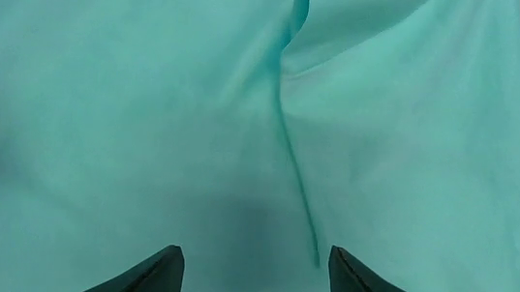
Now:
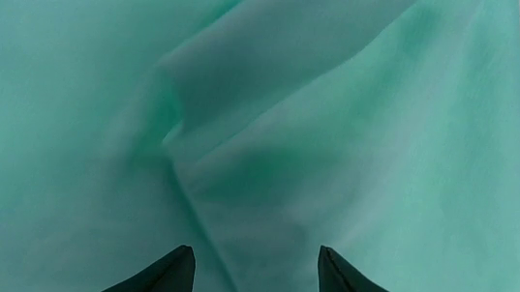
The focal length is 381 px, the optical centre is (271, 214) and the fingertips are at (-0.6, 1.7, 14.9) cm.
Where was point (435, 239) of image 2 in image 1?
[458, 176]
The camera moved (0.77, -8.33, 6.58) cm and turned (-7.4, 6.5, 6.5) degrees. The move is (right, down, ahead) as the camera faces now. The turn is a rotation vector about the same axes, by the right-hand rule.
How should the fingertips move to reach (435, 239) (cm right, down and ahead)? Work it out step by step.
Match in image 1: (458, 176)
Lens distortion: small
Without the rotation = (458, 176) rotated by (7.4, -6.5, -6.5) degrees = (403, 110)
Shift in y = 110 − 239 = -129 px
Pixels from centre = 110 − 214 = -104 px
Depth = (focal length × move down − pixels from centre × move ahead) / shift = (381 × (-8.33) − (-104) × 6.58) / (-129) = (-3173.73 − (-684.32)) / (-129) = -2489.41 / (-129) = 19.3 cm
Right of the camera = (x − centre x) × depth / focal length = (435 − 271) × 19.3 / 381 = 8.3 cm
Down from the camera = (y − centre y) × depth / focal length = (239 − 214) × 19.3 / 381 = 1.3 cm
From the fingertips = (right, down, depth) − fingertips = (8.3, 1.3, 19.3) − (-0.6, 1.7, 14.9) = (8.9, -0.4, 4.4) cm
Between the fingers? no
